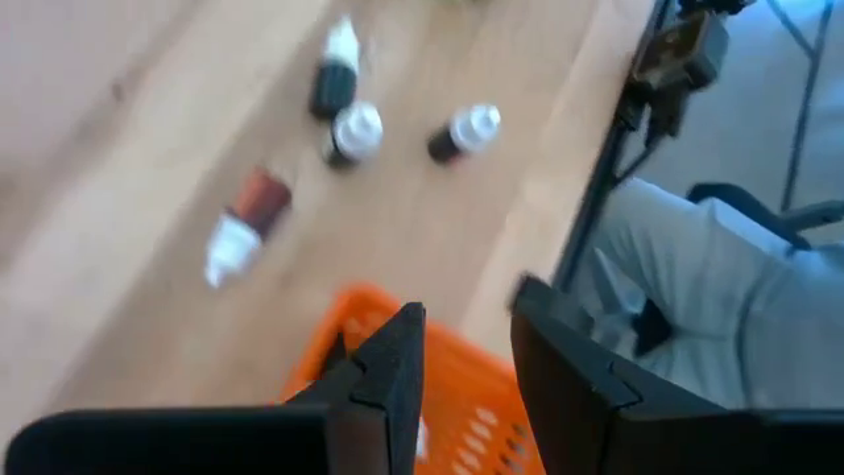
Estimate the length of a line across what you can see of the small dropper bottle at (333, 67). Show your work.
Real size ≈ 1.6 cm
Endpoints: (321, 65), (357, 72)
Apparent size = √((357 − 321)² + (72 − 65)²) = 37 px
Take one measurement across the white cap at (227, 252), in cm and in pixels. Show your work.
Real size ≈ 2.8 cm
Endpoints: (210, 283), (244, 223)
Apparent size = √((244 − 210)² + (283 − 223)²) = 69 px
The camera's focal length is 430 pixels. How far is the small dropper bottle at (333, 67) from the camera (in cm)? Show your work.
Distance from the camera = focal length × real size / apparent size = 430 × 1.6 / 37 = 18.6 cm
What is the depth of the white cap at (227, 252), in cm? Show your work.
Distance from the camera = focal length × real size / apparent size = 430 × 2.8 / 69 = 17.4 cm
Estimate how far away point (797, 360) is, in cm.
59.8
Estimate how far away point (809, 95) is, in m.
2.398
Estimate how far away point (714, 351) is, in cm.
68.2
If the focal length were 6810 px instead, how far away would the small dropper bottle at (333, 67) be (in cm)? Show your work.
Distance from the camera = focal length × real size / apparent size = 6810 × 1.6 / 37 = 294.5 cm
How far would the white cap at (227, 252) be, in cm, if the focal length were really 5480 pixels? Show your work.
Distance from the camera = focal length × real size / apparent size = 5480 × 2.8 / 69 = 222.4 cm
